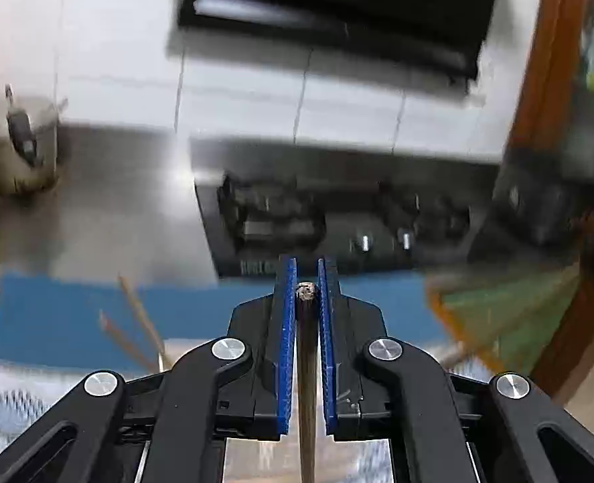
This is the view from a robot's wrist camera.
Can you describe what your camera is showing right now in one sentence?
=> My black gripper is holding a thin brown stick upright, with a blurry kitchen scene behind it that includes a black stove and a white tiled wall.
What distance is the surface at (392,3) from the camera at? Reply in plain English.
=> The surface at (392,3) is at a depth of 93.3 centimetres.
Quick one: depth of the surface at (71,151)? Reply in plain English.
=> Looking through the camera, the surface at (71,151) is about 92.5 centimetres away.
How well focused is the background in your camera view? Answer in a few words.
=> Blurry and out of focus
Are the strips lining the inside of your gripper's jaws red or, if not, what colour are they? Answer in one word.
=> Blue
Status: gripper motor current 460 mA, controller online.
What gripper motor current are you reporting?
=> My gripper motor current is 460 mA.
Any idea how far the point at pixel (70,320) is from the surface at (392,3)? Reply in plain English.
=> The distance of the point at pixel (70,320) from the surface at (392,3) is about 102.1 centimetres.
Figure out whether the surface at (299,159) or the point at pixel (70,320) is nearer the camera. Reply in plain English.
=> Checking the point at pixel (70,320) against the surface at (299,159), the one with less depth is the point at pixel (70,320).
